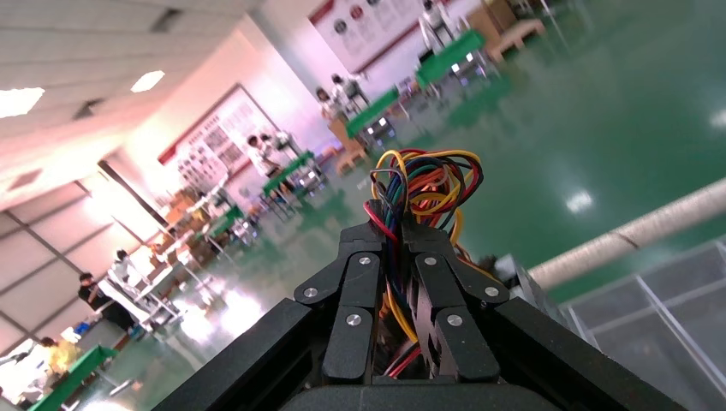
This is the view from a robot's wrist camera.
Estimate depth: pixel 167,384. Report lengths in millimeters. About 3247 millimeters
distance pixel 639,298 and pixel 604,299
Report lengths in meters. About 0.033 meters
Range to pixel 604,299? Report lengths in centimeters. About 41.9 centimeters
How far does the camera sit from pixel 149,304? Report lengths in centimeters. About 491.0 centimeters
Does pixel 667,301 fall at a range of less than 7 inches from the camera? No
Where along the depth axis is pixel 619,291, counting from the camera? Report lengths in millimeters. About 412 millimeters
